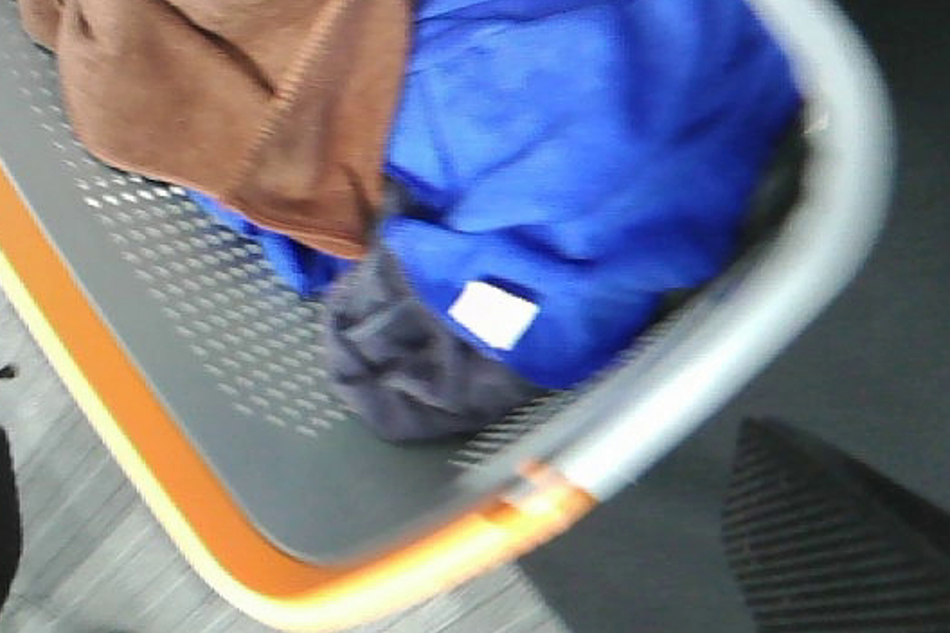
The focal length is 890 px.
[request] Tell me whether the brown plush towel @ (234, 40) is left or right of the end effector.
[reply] Left.
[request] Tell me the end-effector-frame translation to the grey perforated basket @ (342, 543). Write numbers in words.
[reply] One centimetre left, thirteen centimetres down, sixteen centimetres forward.
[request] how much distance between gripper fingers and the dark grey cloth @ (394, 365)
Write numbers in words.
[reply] Twenty-seven centimetres.
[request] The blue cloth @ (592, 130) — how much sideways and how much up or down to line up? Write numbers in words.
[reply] Eight centimetres right, zero centimetres up.
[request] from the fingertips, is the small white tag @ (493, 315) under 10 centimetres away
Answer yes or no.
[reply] No.
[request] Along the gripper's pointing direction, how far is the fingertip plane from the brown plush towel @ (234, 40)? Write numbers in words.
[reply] Thirty centimetres.
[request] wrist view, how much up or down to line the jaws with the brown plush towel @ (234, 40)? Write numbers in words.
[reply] Two centimetres up.
